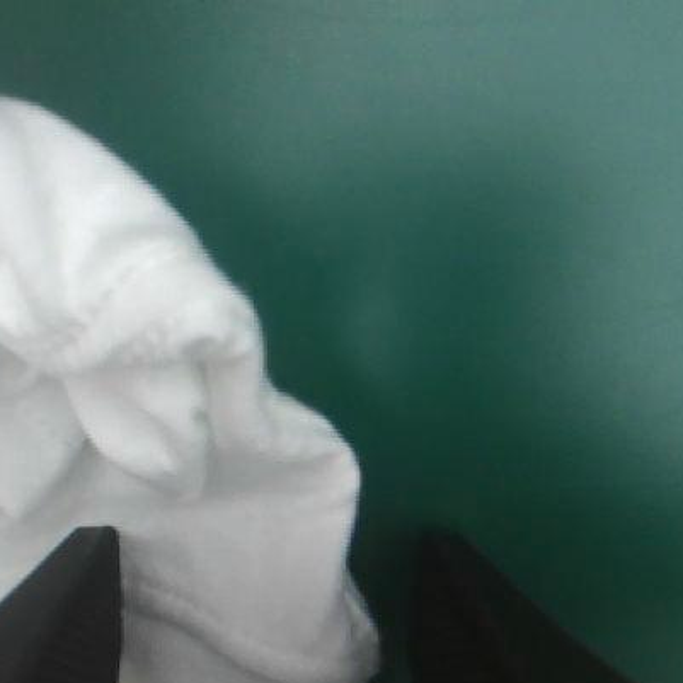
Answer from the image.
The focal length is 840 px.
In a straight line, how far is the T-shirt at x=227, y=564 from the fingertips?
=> 0.8 centimeters.
